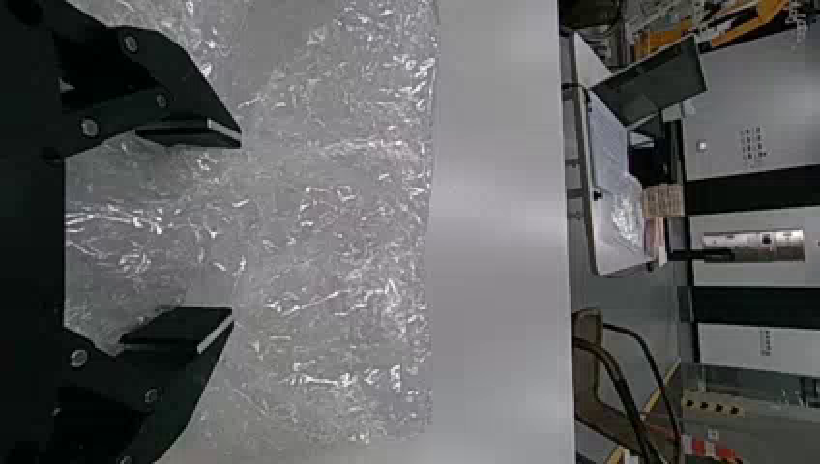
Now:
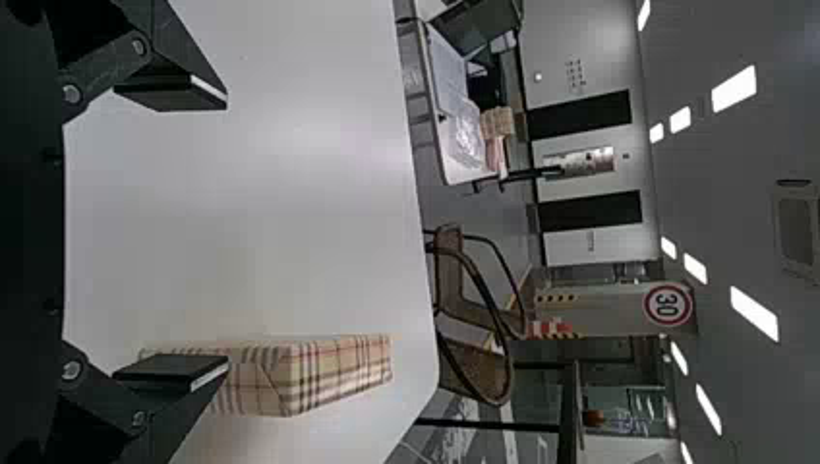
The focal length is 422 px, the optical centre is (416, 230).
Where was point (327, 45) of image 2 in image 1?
[478, 119]
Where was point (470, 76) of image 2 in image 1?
[633, 148]
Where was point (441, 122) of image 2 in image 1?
[597, 201]
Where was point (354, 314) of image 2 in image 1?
out of view
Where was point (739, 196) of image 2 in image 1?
out of view
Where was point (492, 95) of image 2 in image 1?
[658, 170]
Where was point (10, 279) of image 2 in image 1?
on the gripper
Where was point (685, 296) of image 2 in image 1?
out of view
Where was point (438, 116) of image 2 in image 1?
[593, 194]
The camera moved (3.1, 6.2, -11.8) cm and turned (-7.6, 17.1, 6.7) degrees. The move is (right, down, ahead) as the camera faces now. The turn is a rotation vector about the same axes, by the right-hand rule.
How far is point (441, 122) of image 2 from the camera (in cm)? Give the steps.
Same point in image 1: (597, 201)
Lens distortion: small
Corrected for the turn = (597, 201) rotated by (7.6, -17.1, -6.7) degrees = (456, 135)
Disparity in x = 456 - 441 = 15 px
Pixels from centre = 456 - 416 = 40 px
Depth = (focal length * move right - pixels from centre * move ahead) / disparity = (422 * 3.1 - 40 * (-11.8)) / 15 = (1308.2 - (-472)) / 15 = 1780.2 / 15 = 118.7 cm
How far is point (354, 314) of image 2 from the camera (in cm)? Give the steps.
Same point in image 1: out of view, so can't triangulate
Estimated depth ~ 45.1 cm
